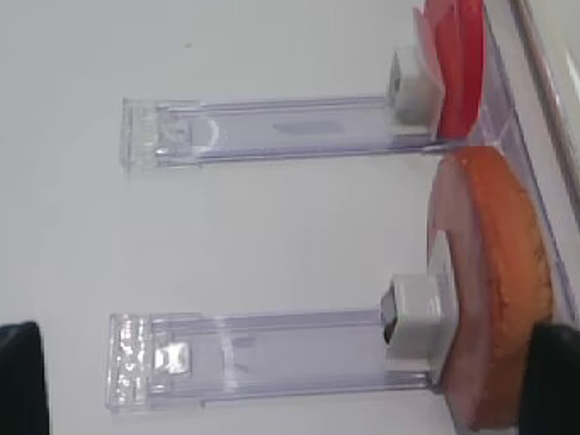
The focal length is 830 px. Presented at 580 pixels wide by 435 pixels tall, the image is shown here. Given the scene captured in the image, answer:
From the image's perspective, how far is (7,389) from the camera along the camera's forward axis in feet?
0.343

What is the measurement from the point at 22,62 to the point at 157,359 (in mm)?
180

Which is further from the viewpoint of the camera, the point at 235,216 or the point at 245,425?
the point at 235,216

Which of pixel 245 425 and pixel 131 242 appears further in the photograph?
pixel 131 242

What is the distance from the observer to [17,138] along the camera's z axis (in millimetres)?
393

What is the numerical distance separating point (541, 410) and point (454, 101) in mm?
252

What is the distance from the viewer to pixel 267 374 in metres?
0.332

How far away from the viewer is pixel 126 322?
13.51 inches

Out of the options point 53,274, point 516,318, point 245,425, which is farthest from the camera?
point 53,274

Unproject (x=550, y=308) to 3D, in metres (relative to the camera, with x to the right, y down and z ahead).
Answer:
(0.076, 0.026, 0.249)

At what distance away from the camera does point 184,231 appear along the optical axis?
0.367m

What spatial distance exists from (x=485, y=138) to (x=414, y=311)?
0.409 feet

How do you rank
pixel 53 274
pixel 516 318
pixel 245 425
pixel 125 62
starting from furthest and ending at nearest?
pixel 125 62 → pixel 53 274 → pixel 245 425 → pixel 516 318

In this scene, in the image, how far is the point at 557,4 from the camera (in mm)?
444

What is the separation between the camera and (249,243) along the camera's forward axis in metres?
0.364

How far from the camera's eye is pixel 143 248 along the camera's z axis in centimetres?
36.2

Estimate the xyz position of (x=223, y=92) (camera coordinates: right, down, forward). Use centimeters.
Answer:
(-3.3, -6.2, 40.9)

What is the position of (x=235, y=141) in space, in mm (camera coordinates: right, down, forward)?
(-26, -36, 393)

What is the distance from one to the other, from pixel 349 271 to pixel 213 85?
0.400 feet

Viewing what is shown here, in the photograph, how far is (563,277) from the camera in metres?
0.352

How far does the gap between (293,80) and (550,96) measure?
12.5 centimetres

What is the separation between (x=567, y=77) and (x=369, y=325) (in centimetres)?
17.2
